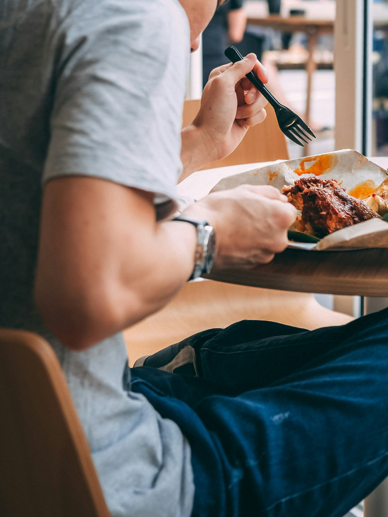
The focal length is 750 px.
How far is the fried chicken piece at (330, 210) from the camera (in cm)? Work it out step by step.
Edges: (304, 231), (361, 200)
Physical span ≈ 8.4 cm
Apparent span = √((361 − 304)² + (231 − 200)²) = 65 px
Depth = focal length × physical span / apparent span = 750 × 8.4 / 65 = 96.9 cm
